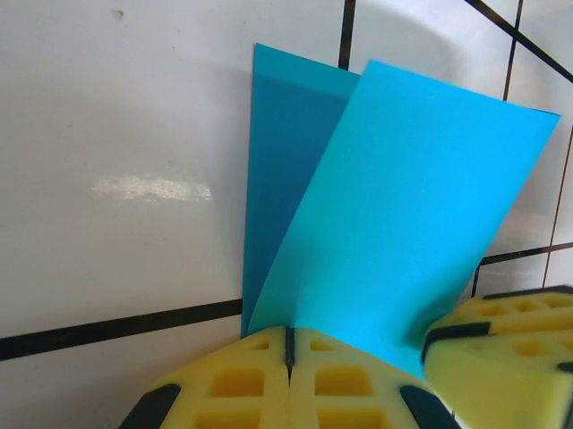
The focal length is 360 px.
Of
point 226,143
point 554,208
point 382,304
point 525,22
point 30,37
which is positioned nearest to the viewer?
point 30,37

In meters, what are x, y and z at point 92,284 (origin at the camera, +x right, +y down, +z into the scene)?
(-0.035, 0.013, 0.065)

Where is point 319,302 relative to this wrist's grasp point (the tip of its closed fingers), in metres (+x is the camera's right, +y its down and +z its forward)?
(0.008, -0.010, 0.006)

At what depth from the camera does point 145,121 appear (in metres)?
0.066

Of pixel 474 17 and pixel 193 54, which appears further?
pixel 474 17

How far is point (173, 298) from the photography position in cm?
7.5

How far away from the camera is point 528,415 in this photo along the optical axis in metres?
0.094

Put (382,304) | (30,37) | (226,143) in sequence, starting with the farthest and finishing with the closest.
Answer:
(382,304) > (226,143) > (30,37)

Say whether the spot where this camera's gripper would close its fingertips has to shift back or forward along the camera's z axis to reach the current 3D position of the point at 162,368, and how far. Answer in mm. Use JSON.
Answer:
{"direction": "back", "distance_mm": 18}

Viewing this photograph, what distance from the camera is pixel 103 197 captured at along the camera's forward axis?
0.064 meters

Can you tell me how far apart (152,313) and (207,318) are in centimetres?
1.3

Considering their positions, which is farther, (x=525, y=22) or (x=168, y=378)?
(x=525, y=22)

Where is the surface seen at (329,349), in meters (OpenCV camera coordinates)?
(0.010, 0.029, 0.078)

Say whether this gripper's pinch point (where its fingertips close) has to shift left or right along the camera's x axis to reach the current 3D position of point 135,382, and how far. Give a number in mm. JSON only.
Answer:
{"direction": "left", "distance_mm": 32}

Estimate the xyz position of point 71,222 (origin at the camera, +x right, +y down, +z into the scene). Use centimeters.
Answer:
(-3.7, 0.1, 6.1)

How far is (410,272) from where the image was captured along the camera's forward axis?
0.386 feet

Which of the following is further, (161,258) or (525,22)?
(525,22)

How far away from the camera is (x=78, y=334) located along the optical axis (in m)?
0.065

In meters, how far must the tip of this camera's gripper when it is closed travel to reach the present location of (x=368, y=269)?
0.033

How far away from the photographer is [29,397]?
2.42 inches

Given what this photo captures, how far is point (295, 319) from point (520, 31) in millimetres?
157

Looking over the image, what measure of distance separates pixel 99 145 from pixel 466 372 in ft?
0.381

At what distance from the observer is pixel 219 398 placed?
60 mm

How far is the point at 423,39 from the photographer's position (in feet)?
0.367

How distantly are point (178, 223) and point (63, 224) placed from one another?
2.1 centimetres
